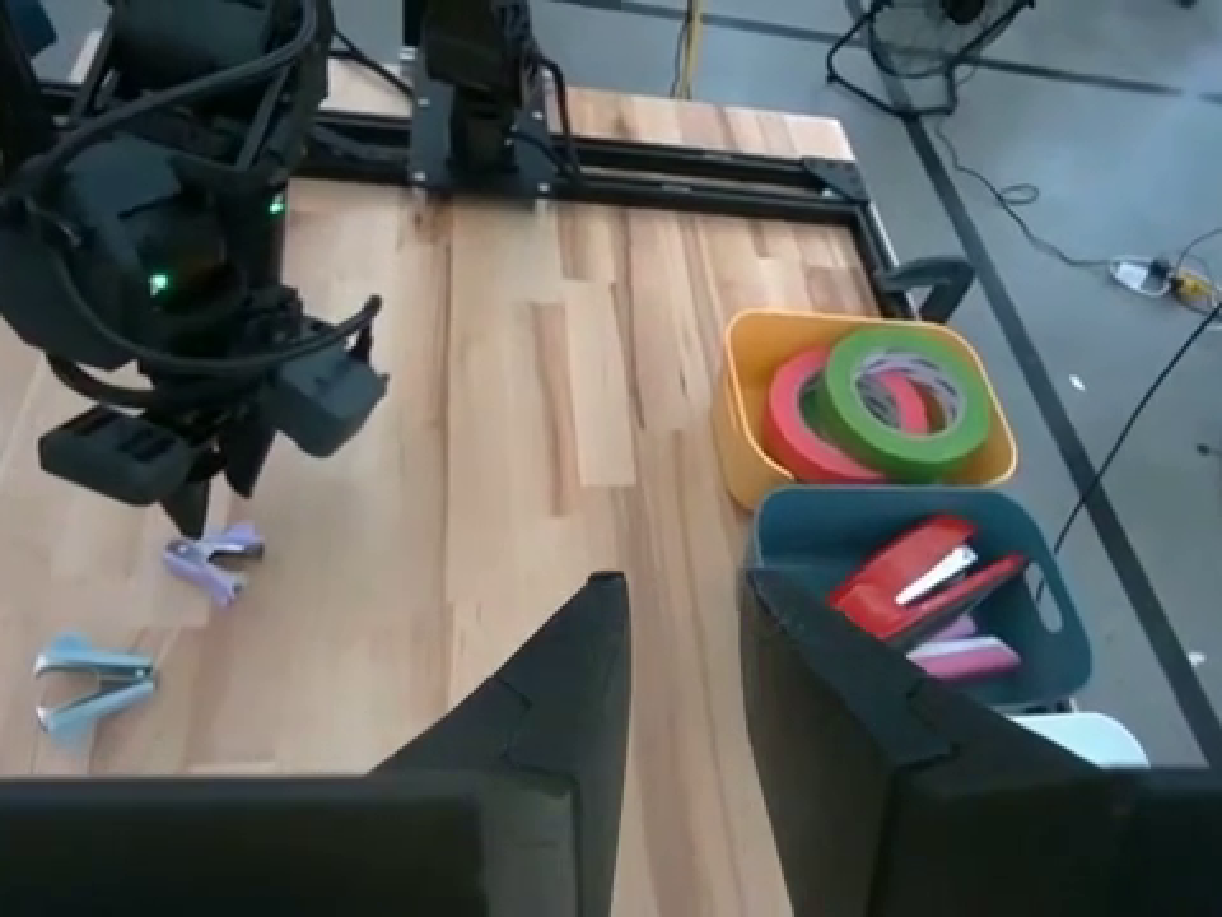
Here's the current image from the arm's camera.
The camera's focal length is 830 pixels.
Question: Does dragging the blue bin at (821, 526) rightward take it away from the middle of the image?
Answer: yes

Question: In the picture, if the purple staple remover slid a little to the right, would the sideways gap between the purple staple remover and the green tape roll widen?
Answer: no

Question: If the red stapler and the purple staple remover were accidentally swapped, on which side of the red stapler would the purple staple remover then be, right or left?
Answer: right

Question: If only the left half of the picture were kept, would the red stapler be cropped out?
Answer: yes

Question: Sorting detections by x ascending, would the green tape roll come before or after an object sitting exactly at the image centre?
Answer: after

